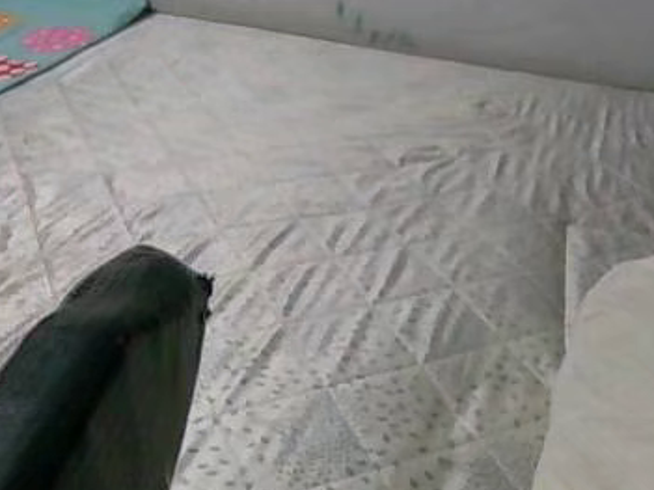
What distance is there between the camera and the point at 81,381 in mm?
68

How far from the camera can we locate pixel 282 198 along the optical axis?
3.119ft

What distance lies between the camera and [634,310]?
589 millimetres

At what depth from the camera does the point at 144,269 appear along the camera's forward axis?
0.09 metres

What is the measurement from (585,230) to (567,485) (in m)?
0.51

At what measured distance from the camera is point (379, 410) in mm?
646

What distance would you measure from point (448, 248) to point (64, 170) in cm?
50.1

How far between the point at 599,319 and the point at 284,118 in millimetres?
668

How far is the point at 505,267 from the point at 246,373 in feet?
1.06

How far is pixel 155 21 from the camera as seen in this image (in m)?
1.55

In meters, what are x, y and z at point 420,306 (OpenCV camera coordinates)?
(0.095, 0.063, 0.771)

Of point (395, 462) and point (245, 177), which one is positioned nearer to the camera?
point (395, 462)

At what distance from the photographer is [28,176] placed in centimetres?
98.7

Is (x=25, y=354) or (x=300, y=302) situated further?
(x=300, y=302)

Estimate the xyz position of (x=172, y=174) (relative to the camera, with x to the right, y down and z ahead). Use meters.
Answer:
(-0.196, -0.090, 0.998)

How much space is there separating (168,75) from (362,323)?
0.73m

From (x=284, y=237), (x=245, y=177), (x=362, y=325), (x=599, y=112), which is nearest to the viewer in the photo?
(x=362, y=325)

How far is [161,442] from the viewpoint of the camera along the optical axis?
8.9 centimetres

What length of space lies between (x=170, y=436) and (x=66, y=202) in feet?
2.92

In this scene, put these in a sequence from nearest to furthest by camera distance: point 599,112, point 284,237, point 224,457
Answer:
point 224,457 → point 284,237 → point 599,112

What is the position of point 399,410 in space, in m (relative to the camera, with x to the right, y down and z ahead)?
(0.062, 0.142, 0.647)

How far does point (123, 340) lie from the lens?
0.240 feet
